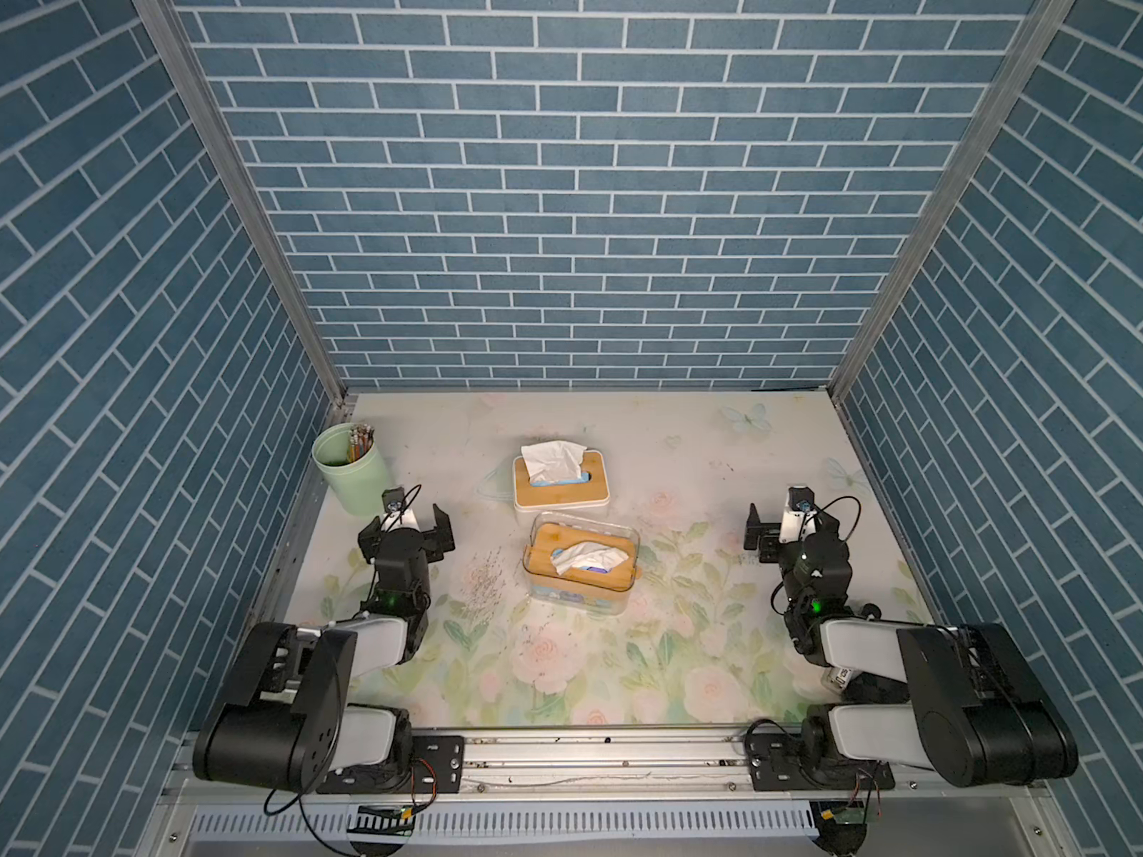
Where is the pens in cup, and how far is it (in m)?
(359, 439), 0.906 m
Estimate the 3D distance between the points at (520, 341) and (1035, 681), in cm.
96.7
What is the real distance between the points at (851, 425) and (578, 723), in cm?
90.8
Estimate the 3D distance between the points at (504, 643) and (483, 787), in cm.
19.9
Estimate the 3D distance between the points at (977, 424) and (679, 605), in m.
0.57
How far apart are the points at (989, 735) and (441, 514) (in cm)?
70.0
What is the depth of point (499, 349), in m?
1.18
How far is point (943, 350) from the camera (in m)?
0.92
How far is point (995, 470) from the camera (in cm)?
81.4
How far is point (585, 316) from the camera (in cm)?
110.9
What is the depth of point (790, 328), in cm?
114.0
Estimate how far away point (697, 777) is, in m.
0.74
